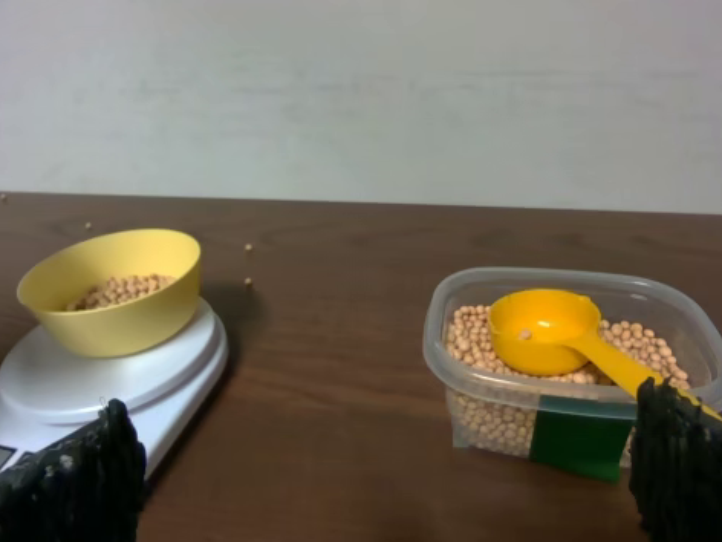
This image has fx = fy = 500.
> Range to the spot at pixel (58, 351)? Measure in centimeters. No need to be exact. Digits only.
34
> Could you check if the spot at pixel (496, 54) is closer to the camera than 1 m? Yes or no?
yes
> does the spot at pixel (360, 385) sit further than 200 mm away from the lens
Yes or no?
yes
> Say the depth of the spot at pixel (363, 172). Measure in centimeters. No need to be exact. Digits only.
61
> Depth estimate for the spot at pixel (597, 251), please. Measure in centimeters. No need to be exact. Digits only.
49
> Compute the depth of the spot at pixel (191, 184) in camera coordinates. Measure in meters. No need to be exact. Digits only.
0.68
